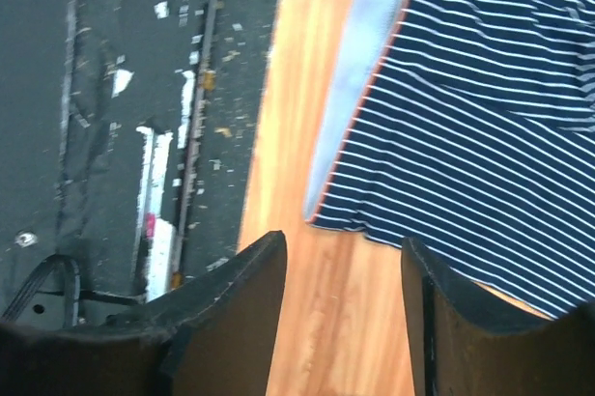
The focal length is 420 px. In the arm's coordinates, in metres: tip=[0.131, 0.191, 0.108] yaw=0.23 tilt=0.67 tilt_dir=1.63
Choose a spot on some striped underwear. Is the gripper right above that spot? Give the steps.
Striped underwear: pixel (549, 105)
Spot straight below the gripper: (327, 190)
Error right in the image ≈ 0.132 m
Error up in the image ≈ 0.048 m
Image right, in the arm's axes = (cos(yaw), sin(yaw)) = (cos(0.23), sin(0.23)) = (0.974, 0.228)
Image up, in the arm's axes = (-sin(yaw), cos(yaw)) = (-0.228, 0.974)
Move = error right * image right + error up * image up = 0.132 * (0.974, 0.228) + 0.048 * (-0.228, 0.974) = (0.118, 0.077) m
Target = tip + move = (0.131, 0.191) + (0.118, 0.077) = (0.249, 0.268) m
Length of the move = sqrt(0.118^2 + 0.077^2) = 0.141 m
Lined up (within 0.02 m)? 0.141 >= 0.02, so no
